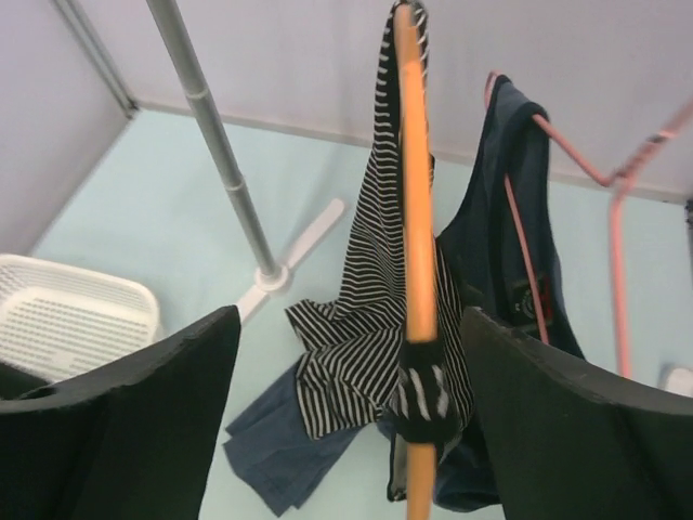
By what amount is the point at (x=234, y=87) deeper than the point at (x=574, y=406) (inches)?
30.7
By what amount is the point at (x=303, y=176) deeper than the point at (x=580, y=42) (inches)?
9.0
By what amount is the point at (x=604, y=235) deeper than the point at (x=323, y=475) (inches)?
6.6
